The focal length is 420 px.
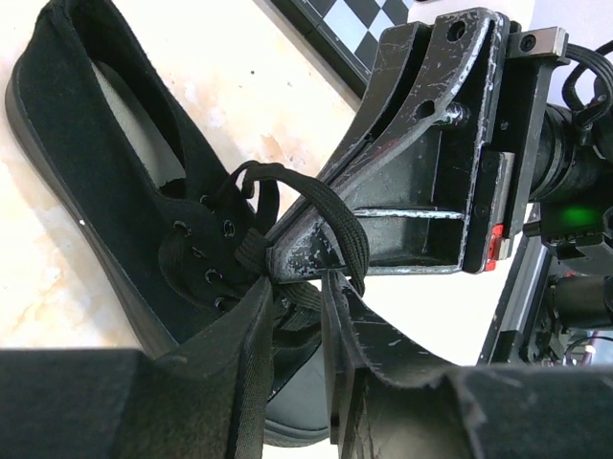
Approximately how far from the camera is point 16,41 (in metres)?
0.206

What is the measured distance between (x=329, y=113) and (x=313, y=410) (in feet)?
0.727

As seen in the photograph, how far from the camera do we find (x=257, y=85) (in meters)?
0.293

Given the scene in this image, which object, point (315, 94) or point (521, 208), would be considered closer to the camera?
point (521, 208)

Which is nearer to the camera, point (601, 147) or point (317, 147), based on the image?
point (601, 147)

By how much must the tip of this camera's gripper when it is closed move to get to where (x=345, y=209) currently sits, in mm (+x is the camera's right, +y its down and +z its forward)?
(15, -26, -4)

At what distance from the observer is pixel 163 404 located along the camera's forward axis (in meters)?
0.043

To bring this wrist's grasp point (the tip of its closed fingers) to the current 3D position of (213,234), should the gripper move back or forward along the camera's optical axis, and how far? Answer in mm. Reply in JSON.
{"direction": "forward", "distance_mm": 38}

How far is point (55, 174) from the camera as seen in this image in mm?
182

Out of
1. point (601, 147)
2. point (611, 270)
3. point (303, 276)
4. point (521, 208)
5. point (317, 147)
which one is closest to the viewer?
point (303, 276)

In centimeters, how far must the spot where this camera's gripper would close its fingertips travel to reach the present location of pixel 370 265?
2.9

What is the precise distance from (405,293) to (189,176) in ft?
0.741

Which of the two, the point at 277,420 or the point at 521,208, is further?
the point at 277,420

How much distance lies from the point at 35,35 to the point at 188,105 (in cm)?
9.8

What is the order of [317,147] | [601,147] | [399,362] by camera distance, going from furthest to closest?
1. [317,147]
2. [601,147]
3. [399,362]

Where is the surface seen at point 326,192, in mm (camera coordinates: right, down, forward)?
(7, -13, 145)

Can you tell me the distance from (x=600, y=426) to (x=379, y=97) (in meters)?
0.158

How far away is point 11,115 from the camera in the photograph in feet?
0.622

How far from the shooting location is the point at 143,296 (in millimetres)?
191

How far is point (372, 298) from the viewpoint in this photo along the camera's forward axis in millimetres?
325

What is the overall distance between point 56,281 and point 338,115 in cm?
23.6

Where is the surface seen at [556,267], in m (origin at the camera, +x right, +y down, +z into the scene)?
(0.304, 0.046, 0.502)

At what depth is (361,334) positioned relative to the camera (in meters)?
0.095

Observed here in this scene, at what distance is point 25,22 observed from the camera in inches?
8.26

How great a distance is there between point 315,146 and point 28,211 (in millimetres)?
194

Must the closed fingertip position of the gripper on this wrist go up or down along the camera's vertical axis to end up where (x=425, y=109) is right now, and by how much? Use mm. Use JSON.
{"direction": "up", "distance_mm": 65}

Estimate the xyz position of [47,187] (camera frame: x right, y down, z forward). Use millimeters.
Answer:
(-129, -21, 202)
